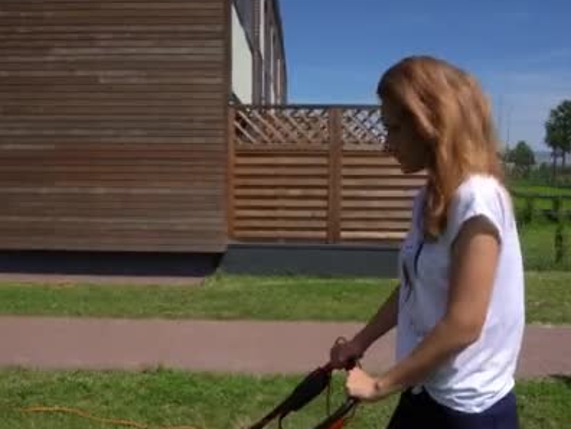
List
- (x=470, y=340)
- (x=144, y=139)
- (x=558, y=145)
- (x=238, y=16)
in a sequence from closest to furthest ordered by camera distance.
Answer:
(x=470, y=340) → (x=144, y=139) → (x=238, y=16) → (x=558, y=145)

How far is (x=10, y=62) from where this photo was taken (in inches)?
405

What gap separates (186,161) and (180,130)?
0.40 metres

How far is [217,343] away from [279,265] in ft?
13.6

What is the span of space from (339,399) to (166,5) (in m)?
6.70

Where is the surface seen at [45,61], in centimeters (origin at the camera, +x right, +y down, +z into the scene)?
(-312, -199, 1029)

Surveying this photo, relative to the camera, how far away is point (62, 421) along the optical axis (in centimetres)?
453

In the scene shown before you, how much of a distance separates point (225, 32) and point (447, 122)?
28.6 feet

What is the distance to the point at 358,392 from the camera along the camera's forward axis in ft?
6.33

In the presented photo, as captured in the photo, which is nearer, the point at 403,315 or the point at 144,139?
the point at 403,315

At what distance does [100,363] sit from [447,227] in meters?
4.48

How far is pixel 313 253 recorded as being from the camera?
10.6m

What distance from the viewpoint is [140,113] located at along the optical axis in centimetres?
1025

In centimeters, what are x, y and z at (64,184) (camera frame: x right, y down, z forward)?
(-293, -40, 1046)

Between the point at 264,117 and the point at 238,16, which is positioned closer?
the point at 264,117

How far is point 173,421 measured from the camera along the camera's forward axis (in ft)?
15.0

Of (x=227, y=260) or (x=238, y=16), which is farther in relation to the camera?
(x=238, y=16)

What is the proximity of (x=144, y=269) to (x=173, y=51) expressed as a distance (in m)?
2.92

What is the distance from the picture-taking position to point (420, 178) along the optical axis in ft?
33.7

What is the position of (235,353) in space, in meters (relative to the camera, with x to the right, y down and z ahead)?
(-0.39, 1.08, 6.17)

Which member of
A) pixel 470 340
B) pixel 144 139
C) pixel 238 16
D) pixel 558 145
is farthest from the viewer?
pixel 558 145

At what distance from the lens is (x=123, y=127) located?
10.3m

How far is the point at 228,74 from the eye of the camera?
1034 centimetres
